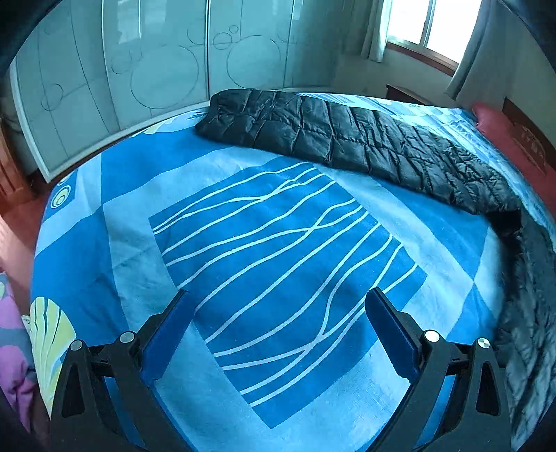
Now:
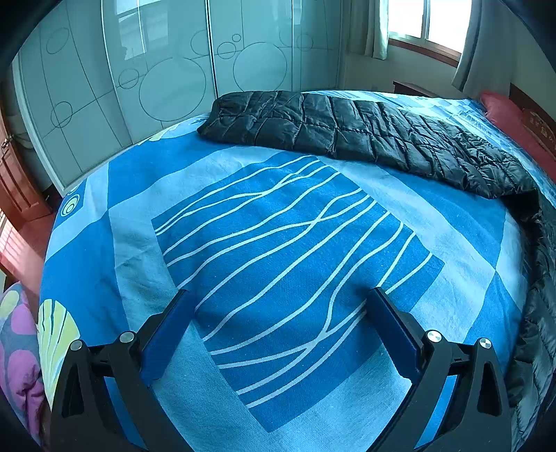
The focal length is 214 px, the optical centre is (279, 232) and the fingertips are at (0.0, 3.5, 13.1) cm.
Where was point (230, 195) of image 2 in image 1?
[230, 198]
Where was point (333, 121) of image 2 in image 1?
[330, 128]
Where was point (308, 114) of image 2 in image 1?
[305, 119]
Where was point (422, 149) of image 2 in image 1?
[413, 163]
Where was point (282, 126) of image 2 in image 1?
[280, 130]
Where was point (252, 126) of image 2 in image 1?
[251, 128]
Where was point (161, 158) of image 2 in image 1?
[157, 153]
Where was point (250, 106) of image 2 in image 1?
[248, 106]
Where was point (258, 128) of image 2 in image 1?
[257, 130]
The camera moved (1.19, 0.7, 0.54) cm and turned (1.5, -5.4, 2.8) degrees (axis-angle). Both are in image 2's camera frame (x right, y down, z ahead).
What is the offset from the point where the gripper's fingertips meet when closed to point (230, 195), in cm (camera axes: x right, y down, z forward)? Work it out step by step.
Same point in image 1: (230, 198)
Lens distortion: small
Corrected for the turn = (230, 198) rotated by (-1.5, 5.4, -2.8) degrees = (250, 206)
Shift in x = 250 − 230 = 20 px
Pixels from centre = 250 − 279 = -29 px
Depth = (focal length × move right − pixels from centre × move ahead) ÷ shift = (214 × 1.19 − (-29) × 0.54) ÷ 20 = (254.66 − (-15.66)) ÷ 20 = 270.32 ÷ 20 = 13.5 cm
Right of the camera = (x − centre x) × depth ÷ focal length = (230 − 279) × 13.5 ÷ 214 = -3.1 cm
Down from the camera = (y − centre y) × depth ÷ focal length = (195 − 232) × 13.5 ÷ 214 = -2.3 cm
From the fingertips = (right, down, depth) − fingertips = (-3.1, -2.3, 13.5) − (0.0, 3.5, 13.1) = (-3.1, -5.8, 0.4) cm
If I closed now, would that point be between the fingertips? no
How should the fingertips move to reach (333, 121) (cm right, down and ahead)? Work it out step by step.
Same point in image 1: (330, 128)
Lens distortion: too large to triangulate
Estimated depth ≈ 19.7 cm
Right of the camera ≈ 5.7 cm
Down from the camera ≈ -11.7 cm
From the fingertips = (right, down, depth) − fingertips = (5.7, -11.7, 19.7) − (0.0, 3.5, 13.1) = (5.7, -15.2, 6.6) cm
If I closed now, would that point be between the fingertips? no
